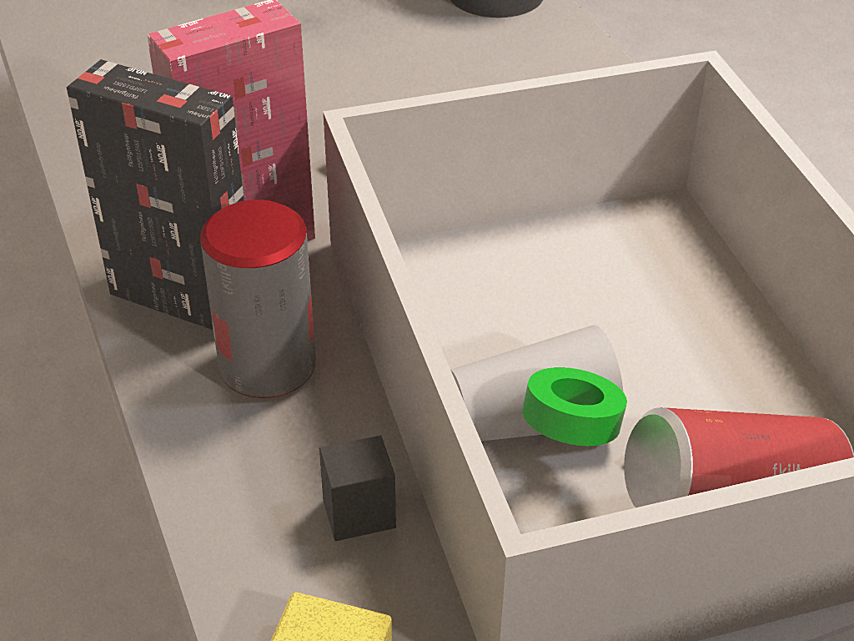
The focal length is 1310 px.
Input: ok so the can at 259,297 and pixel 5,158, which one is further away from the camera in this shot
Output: pixel 5,158
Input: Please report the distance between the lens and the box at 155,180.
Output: 0.852 m or so.
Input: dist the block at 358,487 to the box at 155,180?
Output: Straight line: 0.249 m.
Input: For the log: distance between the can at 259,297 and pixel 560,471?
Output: It comes to 0.218 m.
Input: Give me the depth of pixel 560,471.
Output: Looks like 0.828 m.
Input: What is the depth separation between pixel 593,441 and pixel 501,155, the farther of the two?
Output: My estimate is 0.217 m.
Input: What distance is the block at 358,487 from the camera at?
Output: The depth is 0.762 m.
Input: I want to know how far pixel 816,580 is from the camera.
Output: The camera is 0.733 m from pixel 816,580.
